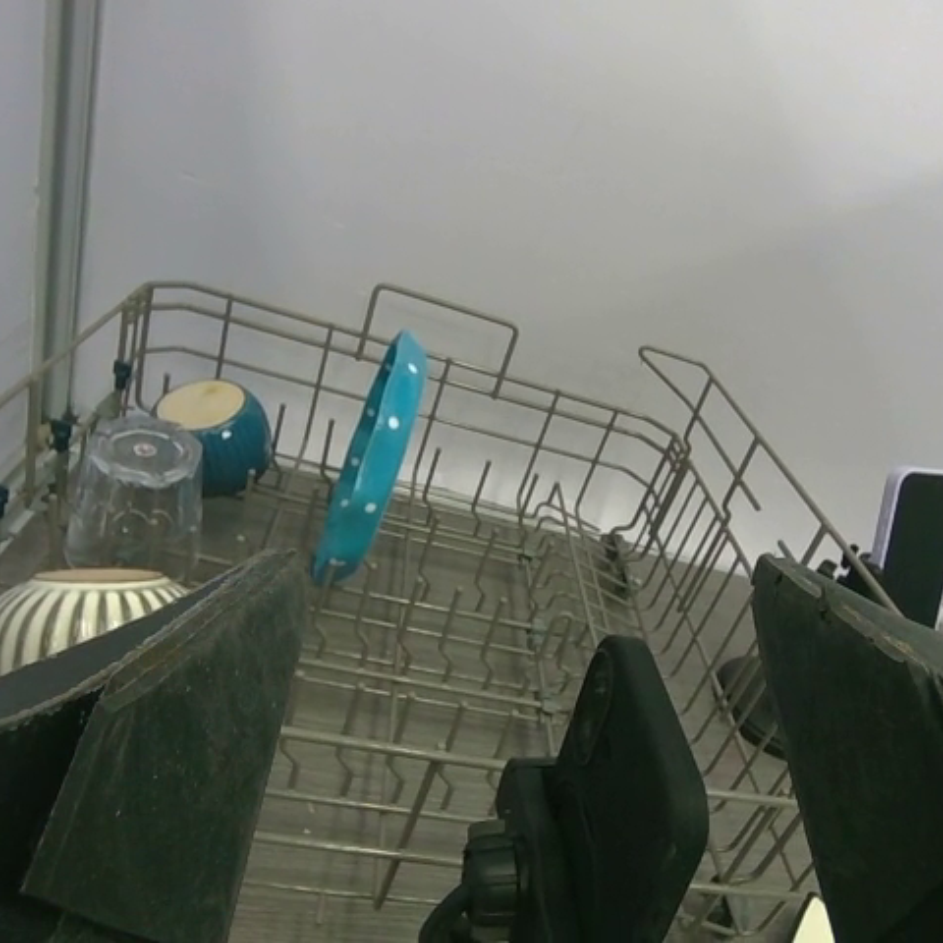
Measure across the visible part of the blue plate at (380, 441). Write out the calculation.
Actual span ≈ 17.0 cm
Edge pixels: (334, 573), (416, 339)
Span in pixels = √((416 − 334)² + (573 − 339)²) = 248 px
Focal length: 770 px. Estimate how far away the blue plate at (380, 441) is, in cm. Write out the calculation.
Distance = focal length × actual span ÷ span in pixels = 770 × 17.0 ÷ 248 = 52.8 cm
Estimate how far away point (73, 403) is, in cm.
74.4
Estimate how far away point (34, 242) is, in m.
0.629
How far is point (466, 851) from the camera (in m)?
0.243
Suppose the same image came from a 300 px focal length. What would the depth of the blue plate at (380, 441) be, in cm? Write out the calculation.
Distance = focal length × actual span ÷ span in pixels = 300 × 17.0 ÷ 248 = 20.6 cm
